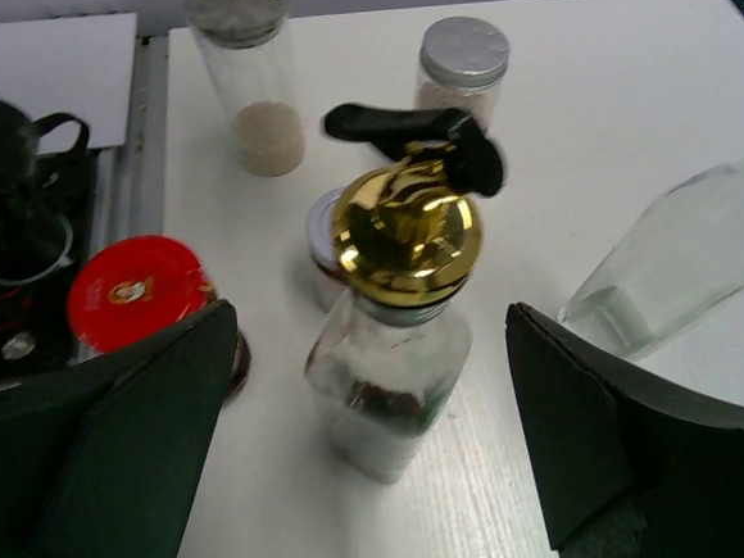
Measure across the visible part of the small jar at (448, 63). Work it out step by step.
True size ≈ 5.5 cm
Edge pixels: (419, 55), (500, 79)
Apparent size = √((500 - 419)² + (79 - 55)²) = 84 px
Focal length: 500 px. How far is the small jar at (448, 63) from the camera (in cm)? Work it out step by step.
Depth = focal length · true size / apparent size = 500 · 5.5 / 84 = 32.7 cm
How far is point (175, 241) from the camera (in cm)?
26.2
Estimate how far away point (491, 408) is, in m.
0.361
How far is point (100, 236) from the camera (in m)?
0.415
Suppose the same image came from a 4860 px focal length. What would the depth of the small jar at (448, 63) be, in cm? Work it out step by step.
Depth = focal length · true size / apparent size = 4860 · 5.5 / 84 = 318.2 cm
